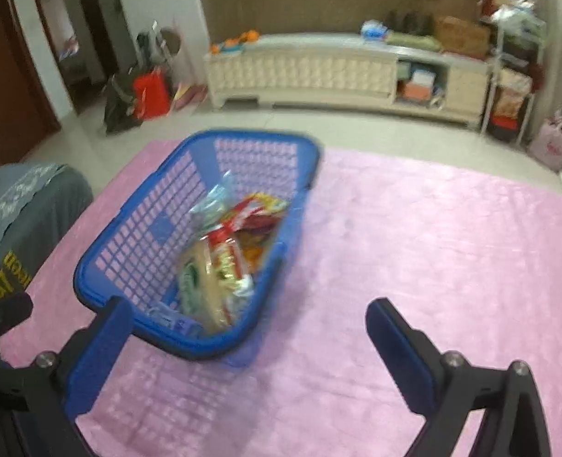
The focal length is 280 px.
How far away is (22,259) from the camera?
0.463 meters

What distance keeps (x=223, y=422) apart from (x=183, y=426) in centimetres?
4.0

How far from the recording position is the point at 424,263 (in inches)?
12.77

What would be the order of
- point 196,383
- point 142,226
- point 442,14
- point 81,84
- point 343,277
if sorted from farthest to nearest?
1. point 81,84
2. point 442,14
3. point 343,277
4. point 142,226
5. point 196,383

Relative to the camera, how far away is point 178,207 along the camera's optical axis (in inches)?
12.91

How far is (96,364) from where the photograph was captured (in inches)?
2.69

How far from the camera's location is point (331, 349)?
26.5 cm

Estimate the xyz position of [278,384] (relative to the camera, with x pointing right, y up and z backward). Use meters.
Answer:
(0.001, -0.151, -0.244)

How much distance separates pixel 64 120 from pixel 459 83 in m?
3.262

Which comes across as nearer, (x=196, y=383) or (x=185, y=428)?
(x=185, y=428)

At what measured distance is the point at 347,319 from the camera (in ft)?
0.940

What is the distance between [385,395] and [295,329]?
119 mm

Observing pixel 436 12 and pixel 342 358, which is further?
pixel 436 12

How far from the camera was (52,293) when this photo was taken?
0.318 m

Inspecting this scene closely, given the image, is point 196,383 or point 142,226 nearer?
point 196,383

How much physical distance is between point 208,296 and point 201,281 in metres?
0.018

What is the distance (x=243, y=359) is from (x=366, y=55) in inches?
58.13

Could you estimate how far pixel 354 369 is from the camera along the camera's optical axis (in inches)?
9.78

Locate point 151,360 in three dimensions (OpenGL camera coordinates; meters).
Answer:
(-0.137, -0.147, -0.261)

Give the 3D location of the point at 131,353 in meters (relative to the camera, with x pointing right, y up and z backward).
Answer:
(-0.165, -0.145, -0.265)

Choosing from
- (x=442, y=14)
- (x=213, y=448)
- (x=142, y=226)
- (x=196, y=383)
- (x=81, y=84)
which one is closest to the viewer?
(x=213, y=448)

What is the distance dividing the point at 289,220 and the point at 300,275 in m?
0.122

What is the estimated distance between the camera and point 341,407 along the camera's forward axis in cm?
22.3
